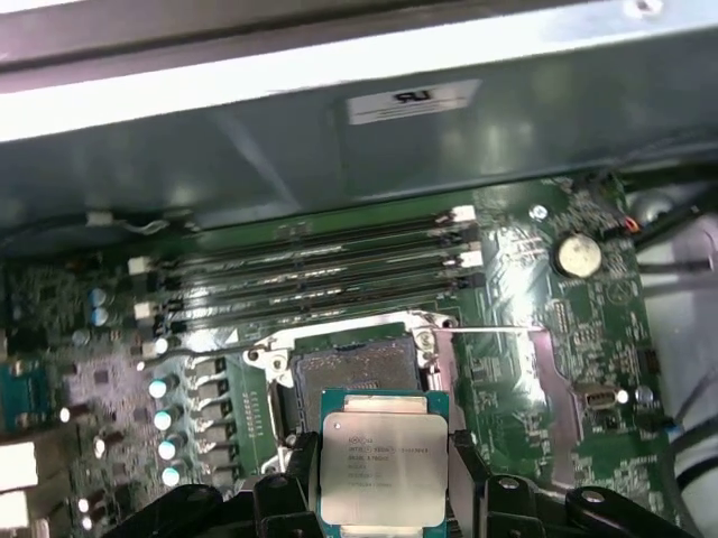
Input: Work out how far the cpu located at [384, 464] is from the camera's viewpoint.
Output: 15.0 centimeters
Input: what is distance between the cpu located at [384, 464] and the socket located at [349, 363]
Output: 6.6 centimeters
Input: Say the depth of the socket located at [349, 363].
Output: 21.0 centimeters
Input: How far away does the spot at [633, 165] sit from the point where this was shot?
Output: 22.6 centimeters
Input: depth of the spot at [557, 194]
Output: 21.6 centimeters
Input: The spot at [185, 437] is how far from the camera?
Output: 21.2 centimeters
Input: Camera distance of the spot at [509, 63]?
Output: 6.8 centimeters
